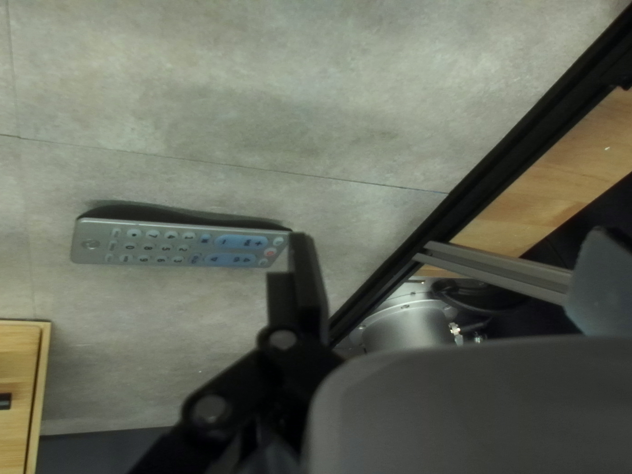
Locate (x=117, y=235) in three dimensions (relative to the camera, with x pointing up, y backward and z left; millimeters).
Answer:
(1, -291, 126)

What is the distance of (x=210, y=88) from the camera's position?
0.823 ft

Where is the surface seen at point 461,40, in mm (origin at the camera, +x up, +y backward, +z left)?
(106, -265, -77)

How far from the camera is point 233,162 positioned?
0.300 meters

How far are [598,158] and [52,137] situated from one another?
15.26 inches

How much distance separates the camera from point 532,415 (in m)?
0.076

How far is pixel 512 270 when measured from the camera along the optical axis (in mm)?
327

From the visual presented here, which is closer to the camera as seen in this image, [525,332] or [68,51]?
[68,51]

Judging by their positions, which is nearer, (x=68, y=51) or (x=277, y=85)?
(x=68, y=51)

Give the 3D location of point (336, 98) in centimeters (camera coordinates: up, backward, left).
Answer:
(8.0, -27.7, -1.1)

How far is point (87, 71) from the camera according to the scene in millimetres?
226

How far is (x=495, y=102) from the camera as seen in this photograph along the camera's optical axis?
31.0 cm

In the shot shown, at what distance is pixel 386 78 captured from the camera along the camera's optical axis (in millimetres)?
274

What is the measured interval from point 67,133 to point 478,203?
287 millimetres

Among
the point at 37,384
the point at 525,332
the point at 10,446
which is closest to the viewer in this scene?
the point at 10,446

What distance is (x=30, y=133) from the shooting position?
246 millimetres

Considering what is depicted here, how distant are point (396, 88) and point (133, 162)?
0.532 ft

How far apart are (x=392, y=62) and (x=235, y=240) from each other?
0.156 m

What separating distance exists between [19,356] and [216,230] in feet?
0.716

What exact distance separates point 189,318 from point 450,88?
319 millimetres

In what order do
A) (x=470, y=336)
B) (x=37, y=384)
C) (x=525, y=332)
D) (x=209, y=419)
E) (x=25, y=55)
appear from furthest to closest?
(x=470, y=336)
(x=525, y=332)
(x=37, y=384)
(x=25, y=55)
(x=209, y=419)

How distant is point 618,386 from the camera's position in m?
0.081
